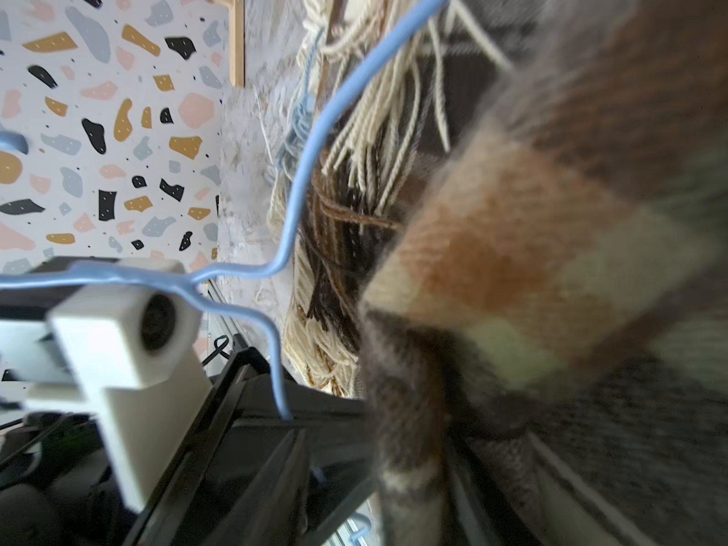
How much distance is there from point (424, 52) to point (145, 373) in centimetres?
17.1

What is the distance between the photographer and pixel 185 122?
1.885ft

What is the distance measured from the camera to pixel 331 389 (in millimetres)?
271

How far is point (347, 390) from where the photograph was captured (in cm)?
26.4

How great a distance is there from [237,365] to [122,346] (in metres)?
0.08

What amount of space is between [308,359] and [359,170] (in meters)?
0.18

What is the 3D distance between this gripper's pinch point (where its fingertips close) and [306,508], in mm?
66

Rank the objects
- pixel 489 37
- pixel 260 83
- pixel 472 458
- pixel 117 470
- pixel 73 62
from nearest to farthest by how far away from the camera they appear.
1. pixel 472 458
2. pixel 117 470
3. pixel 489 37
4. pixel 260 83
5. pixel 73 62

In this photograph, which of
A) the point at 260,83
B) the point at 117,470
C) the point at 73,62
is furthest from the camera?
the point at 73,62

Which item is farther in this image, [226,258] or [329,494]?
[226,258]

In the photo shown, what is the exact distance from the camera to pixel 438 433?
77mm

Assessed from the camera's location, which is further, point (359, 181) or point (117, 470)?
point (359, 181)

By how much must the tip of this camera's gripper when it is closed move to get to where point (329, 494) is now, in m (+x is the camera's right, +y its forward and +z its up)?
(-0.018, 0.038, -0.039)

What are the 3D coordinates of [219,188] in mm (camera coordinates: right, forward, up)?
(-303, 652, 165)

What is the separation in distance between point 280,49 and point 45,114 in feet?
1.32

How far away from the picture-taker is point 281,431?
0.12 metres

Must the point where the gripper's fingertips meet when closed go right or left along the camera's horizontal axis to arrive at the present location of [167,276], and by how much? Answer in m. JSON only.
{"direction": "left", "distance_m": 0.065}

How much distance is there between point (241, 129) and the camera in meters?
0.48

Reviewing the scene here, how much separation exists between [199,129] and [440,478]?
68.3 centimetres

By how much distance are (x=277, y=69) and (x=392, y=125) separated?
0.28 metres

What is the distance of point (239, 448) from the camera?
120 millimetres

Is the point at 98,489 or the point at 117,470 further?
the point at 98,489

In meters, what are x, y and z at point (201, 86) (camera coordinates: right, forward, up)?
(-0.295, 0.565, 0.316)

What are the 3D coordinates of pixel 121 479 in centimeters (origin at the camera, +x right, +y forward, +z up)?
(-8.3, 10.8, -6.6)

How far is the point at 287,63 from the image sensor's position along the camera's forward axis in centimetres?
34.9

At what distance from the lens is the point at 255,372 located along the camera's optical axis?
170 mm

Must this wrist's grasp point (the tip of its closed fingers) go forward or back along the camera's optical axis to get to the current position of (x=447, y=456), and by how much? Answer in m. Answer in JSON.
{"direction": "back", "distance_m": 0.018}
